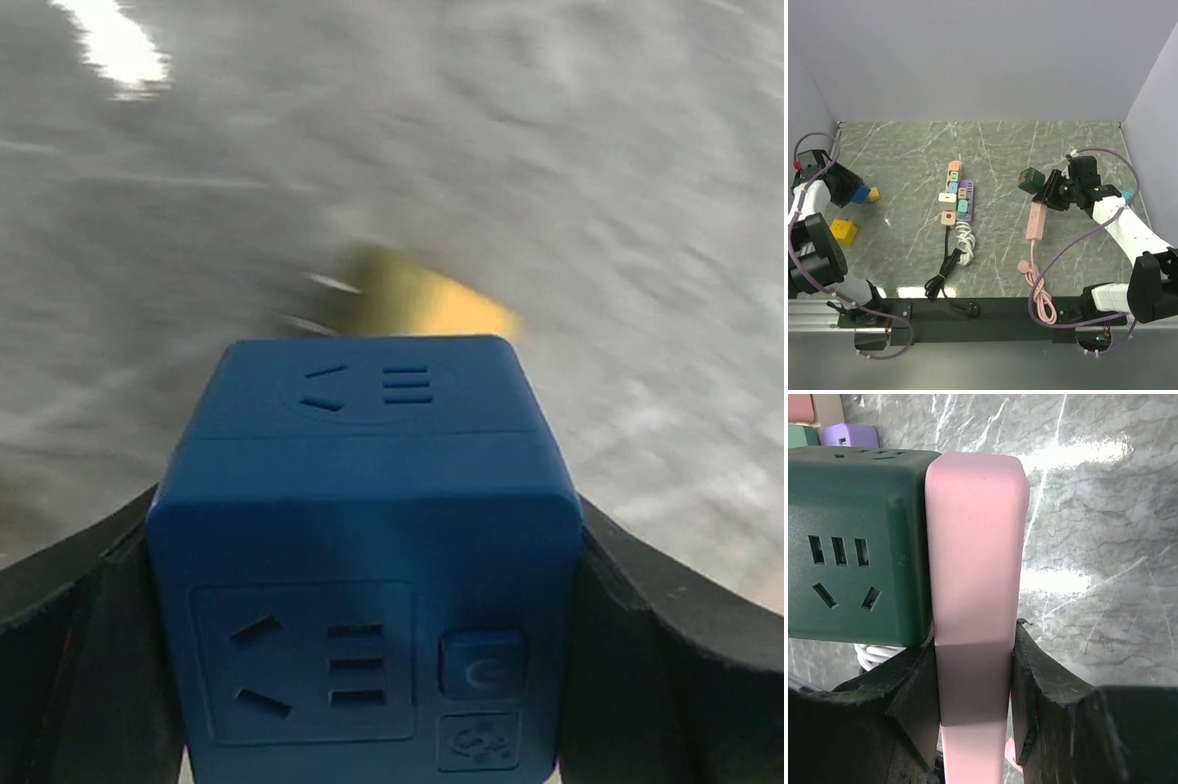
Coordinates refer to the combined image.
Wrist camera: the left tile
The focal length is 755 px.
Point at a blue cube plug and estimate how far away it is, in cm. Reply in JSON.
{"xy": [366, 563], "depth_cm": 10.1}
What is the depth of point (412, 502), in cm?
9.8
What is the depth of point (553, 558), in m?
0.102
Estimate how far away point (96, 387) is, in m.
0.199
